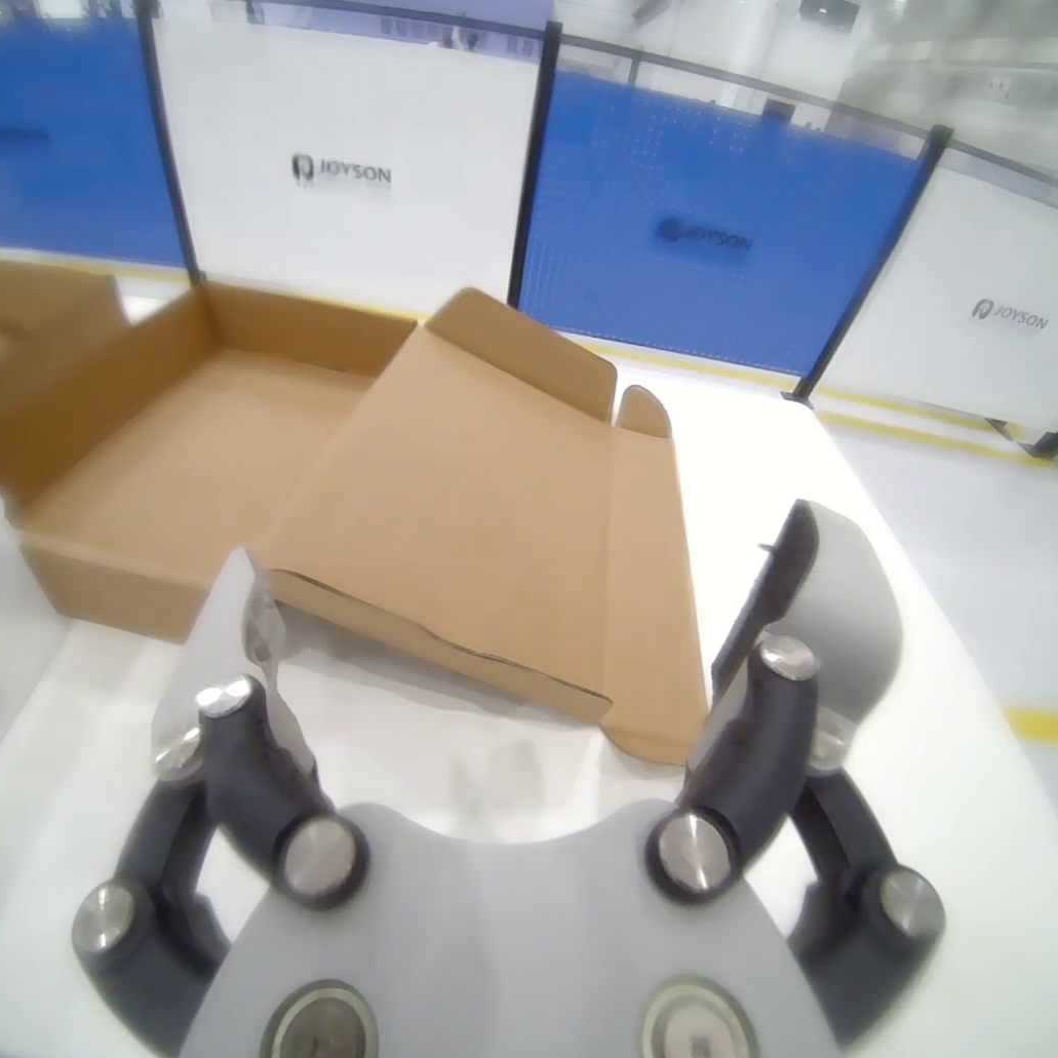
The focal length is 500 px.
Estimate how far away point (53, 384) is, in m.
0.33
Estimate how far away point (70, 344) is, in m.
0.41
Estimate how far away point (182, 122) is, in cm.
187.0
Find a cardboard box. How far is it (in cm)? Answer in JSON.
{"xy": [457, 502], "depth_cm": 32.4}
